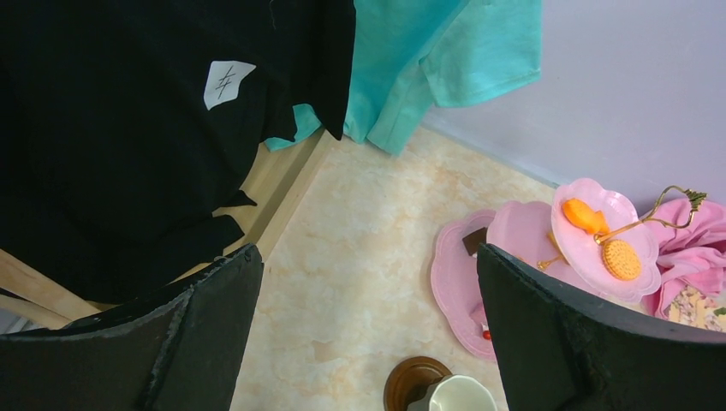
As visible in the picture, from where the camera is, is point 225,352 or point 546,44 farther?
point 546,44

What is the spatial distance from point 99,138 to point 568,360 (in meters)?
0.341

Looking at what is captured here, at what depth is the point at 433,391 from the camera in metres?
0.392

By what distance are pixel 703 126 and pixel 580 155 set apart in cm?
18.2

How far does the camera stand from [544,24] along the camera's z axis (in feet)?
1.781

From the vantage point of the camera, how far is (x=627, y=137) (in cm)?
65.0

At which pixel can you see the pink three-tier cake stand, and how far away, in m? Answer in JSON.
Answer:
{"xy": [514, 231], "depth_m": 0.534}

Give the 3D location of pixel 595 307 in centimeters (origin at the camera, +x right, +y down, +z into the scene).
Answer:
(5.2, 2.3, 8.4)

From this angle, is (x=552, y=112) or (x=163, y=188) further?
(x=552, y=112)

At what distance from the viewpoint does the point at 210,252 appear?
500 mm

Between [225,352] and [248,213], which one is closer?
[225,352]

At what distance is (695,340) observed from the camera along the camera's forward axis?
0.055 m

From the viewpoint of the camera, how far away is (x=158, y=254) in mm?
469

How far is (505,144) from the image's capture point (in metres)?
0.748

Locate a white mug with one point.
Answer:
(462, 396)

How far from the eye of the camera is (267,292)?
51.3 cm

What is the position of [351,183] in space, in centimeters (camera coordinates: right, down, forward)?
(-3.0, -3.7, 63.1)

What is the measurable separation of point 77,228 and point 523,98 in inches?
26.46

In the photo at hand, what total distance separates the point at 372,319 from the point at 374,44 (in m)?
0.387
